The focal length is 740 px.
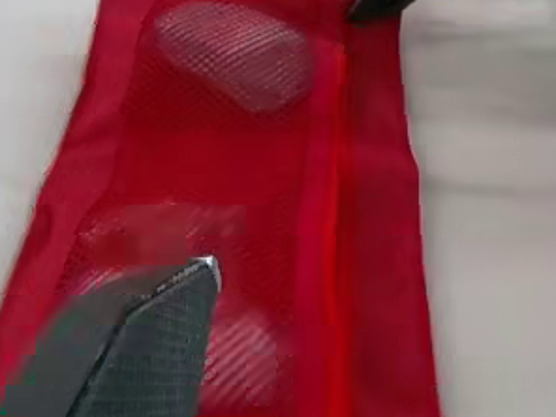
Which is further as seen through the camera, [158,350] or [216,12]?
[216,12]

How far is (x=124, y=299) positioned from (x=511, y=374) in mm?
225

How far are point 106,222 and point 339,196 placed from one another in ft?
0.334

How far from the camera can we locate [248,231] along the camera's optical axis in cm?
32.2

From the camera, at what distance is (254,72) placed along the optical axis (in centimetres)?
38.3

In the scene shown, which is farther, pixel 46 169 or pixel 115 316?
pixel 46 169

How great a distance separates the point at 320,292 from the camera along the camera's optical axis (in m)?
0.293

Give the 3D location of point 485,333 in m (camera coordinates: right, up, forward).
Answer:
(0.083, -0.051, 0.287)

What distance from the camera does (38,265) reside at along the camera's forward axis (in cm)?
31.9

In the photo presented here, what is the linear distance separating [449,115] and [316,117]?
7.5cm

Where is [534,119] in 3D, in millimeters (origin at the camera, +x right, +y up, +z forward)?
(136, 47, 377)

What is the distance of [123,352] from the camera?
0.074 metres

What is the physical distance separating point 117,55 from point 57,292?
160mm

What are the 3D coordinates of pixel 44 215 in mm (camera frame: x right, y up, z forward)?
(-101, -3, 343)

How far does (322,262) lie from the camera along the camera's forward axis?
30.3 centimetres

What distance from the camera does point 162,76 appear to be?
1.274 feet

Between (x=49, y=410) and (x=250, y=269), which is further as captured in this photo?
(x=250, y=269)

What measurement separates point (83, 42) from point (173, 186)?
0.153 metres

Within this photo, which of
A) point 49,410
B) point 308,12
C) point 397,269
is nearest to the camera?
point 49,410

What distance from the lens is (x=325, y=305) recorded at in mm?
288

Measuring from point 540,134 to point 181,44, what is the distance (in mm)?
192

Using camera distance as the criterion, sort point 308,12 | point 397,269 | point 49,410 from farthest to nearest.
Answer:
point 308,12 → point 397,269 → point 49,410

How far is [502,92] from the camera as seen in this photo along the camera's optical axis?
1.297 ft
